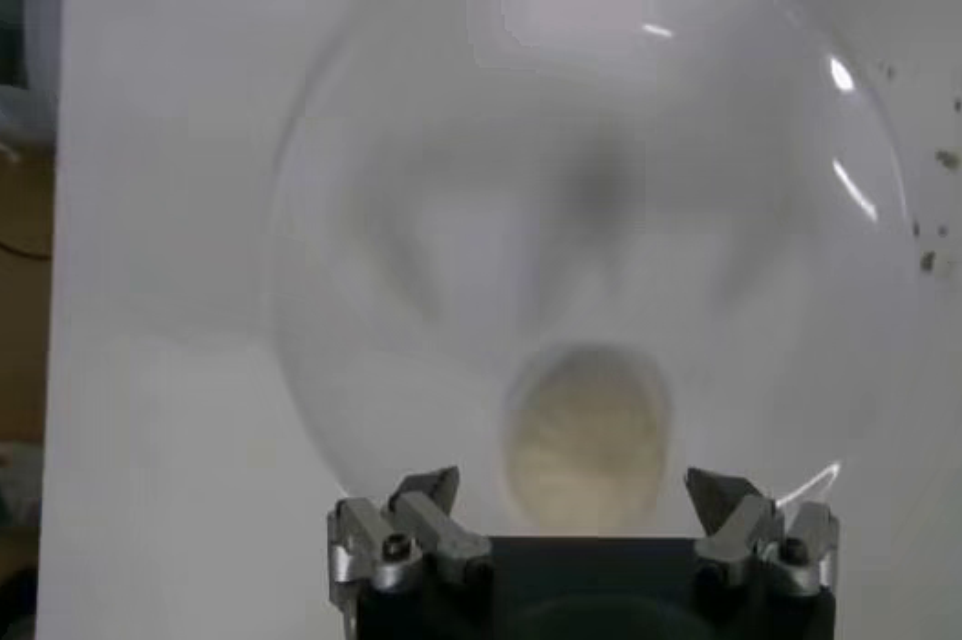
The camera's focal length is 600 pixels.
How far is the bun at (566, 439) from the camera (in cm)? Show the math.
True size: about 8.7 cm
Edge pixels: (505, 439), (668, 439)
Apparent size = 668 - 505 = 163 px
Distance = focal length * true size / apparent size = 600 * 8.7 / 163 = 32.0 cm
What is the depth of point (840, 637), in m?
0.35
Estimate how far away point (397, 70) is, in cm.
27.3
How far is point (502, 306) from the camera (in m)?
0.30
